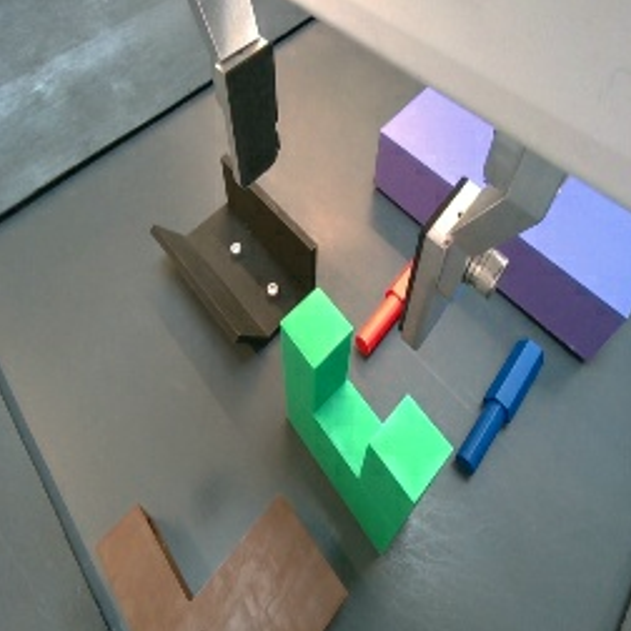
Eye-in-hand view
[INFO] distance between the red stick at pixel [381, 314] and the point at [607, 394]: 0.188 m
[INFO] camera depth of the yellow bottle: yellow bottle not found
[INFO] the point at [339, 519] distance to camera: 0.272 m
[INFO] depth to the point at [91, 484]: 0.278 m
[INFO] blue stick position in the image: [502, 404]
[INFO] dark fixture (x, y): [241, 269]
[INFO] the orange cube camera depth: not in the image
